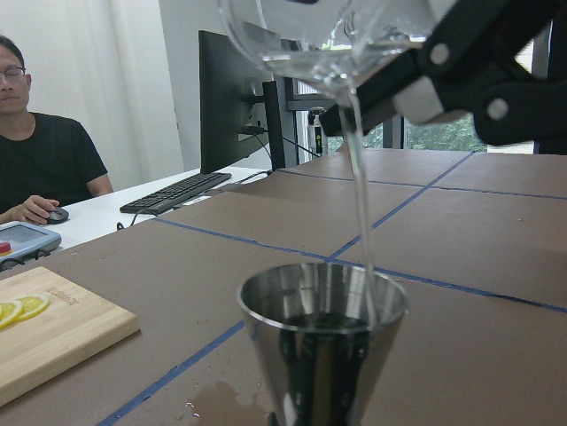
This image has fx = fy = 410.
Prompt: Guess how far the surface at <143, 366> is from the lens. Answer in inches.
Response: Roughly 14.7 in from the viewpoint.

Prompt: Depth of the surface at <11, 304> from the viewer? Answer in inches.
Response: That's 17.6 in.

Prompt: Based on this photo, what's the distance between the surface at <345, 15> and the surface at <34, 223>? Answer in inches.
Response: It comes to 49.8 in.

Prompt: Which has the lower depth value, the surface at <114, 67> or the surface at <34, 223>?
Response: It's the surface at <34, 223>.

